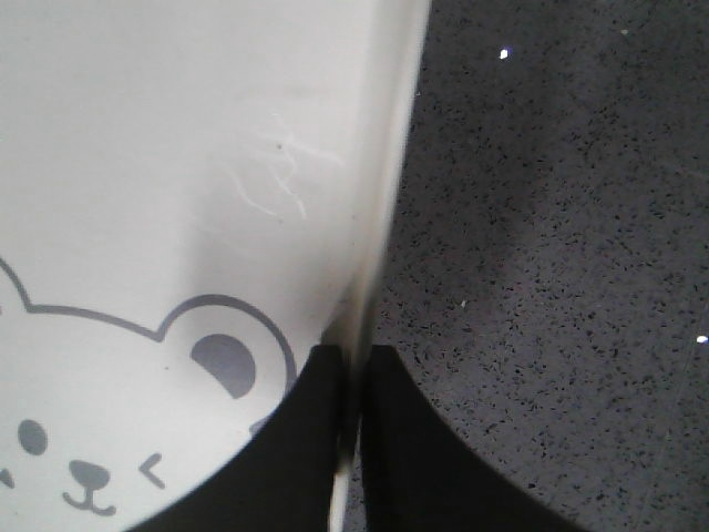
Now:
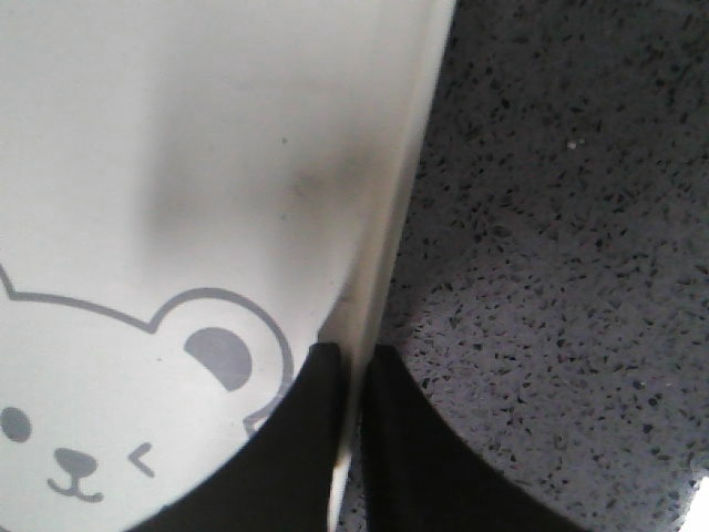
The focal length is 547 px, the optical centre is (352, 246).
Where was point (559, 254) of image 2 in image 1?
[535, 233]
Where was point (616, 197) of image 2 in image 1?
[562, 204]
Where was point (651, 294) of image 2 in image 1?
[586, 257]
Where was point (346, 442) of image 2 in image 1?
on the gripper
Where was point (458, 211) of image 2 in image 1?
[482, 210]
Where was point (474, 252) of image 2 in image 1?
[490, 232]
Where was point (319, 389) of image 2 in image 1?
on the gripper
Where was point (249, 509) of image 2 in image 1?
on the gripper
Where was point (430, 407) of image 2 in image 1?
on the gripper
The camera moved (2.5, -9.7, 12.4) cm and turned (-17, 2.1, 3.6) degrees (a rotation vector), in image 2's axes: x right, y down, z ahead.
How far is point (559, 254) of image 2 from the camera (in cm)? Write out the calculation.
In image 1: (535, 233)
Lens distortion: small
Without the rotation = (535, 233) rotated by (17, -2.1, -3.6) degrees = (516, 54)
Parallax in y = 54 - 254 = -200 px
Pixels from centre = 54 - 246 = -192 px
Depth = (focal length * move down - pixels from centre * move ahead) / parallax = (547 * (-9.7) - (-192) * 12.4) / (-200) = (-5305.9 - (-2380.8)) / (-200) = -2925.1 / (-200) = 14.6 cm
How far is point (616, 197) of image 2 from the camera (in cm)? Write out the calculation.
In image 1: (562, 204)
Lens distortion: small
Without the rotation = (562, 204) rotated by (17, -2.1, -3.6) degrees = (545, 20)
Parallax in y = 20 - 197 = -177 px
Pixels from centre = 20 - 246 = -226 px
Depth = (focal length * move down - pixels from centre * move ahead) / parallax = (547 * (-9.7) - (-226) * 12.4) / (-177) = (-5305.9 - (-2802.4)) / (-177) = -2503.5 / (-177) = 14.1 cm
